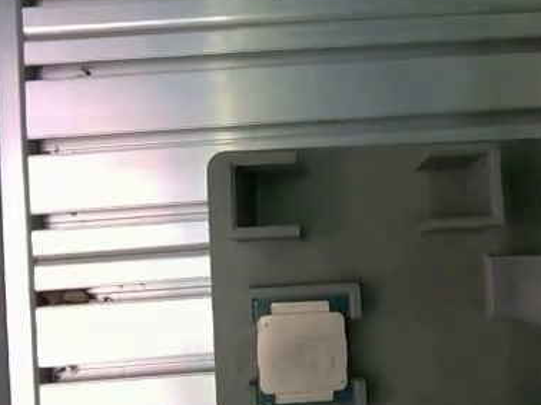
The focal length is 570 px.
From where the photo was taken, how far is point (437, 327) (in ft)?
0.927

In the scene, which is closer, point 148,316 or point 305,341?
point 305,341

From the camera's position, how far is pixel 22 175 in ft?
1.029

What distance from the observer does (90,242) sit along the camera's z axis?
12.16 inches

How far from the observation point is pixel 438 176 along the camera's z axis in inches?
11.36

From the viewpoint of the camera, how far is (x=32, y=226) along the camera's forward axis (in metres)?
0.313

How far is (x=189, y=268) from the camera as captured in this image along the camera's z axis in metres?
0.302

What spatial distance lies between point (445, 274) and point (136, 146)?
0.175 m

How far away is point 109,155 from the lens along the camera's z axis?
0.311 m

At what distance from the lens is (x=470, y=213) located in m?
0.281

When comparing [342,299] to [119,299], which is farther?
[119,299]

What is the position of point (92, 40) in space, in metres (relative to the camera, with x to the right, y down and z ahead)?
(-0.094, -0.086, 0.318)

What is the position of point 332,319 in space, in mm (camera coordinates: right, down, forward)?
(31, 57, 273)

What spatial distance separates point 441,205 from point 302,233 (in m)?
0.074

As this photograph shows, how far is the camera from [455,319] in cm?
28.2

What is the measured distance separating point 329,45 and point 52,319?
0.206 meters

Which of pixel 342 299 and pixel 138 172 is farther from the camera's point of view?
pixel 138 172

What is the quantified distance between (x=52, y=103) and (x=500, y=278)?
0.816 feet

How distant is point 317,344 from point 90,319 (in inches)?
4.71

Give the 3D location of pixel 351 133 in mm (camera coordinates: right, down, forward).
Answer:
(44, -37, 303)

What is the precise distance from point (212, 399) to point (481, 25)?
0.246 meters
